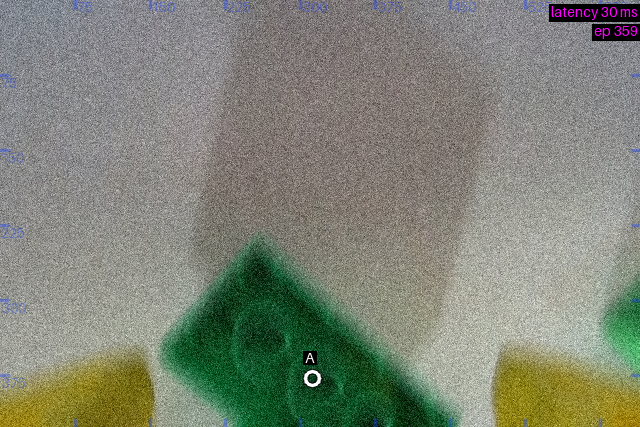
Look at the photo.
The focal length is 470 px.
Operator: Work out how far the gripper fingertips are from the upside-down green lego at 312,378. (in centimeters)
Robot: 1.5 cm
